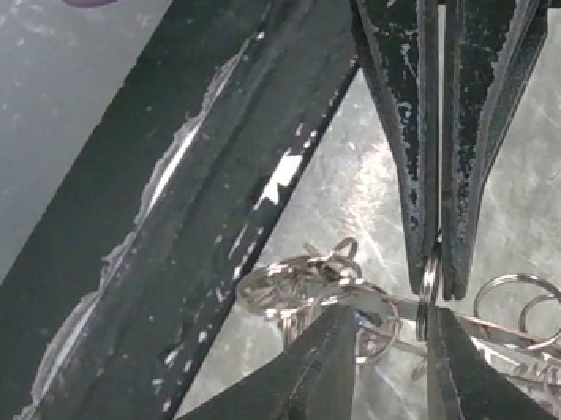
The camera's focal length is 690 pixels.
Depth-wise, the surface at [22, 108] exceeds the surface at [528, 315] by 4 in.
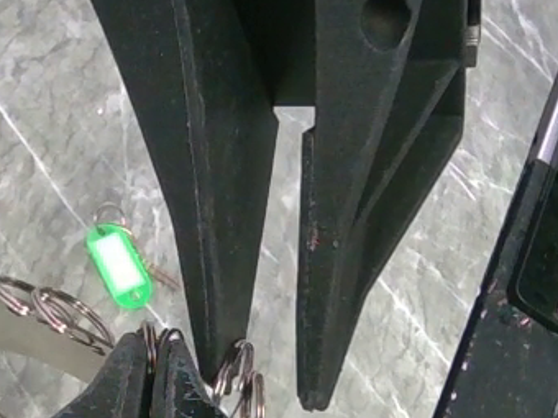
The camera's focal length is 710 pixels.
Depth-wise, the surface at [356, 389] exceeds the surface at [371, 94] by 10 in.
